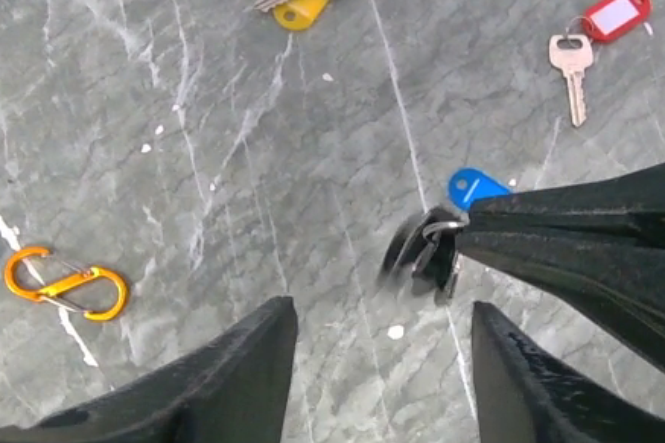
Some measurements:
[request] Suppose a caption reads 'the blue clip located at (472, 184) appears on the right side of the orange clip located at (90, 274)'. Is the caption in error?
[reply] no
[request] Would panning the wrist camera slightly left bring the blue clip located at (472, 184) nearer the image centre?
[reply] no
[request] Which side of the image is free of the orange clip located at (90, 274), right or left?
[reply] right
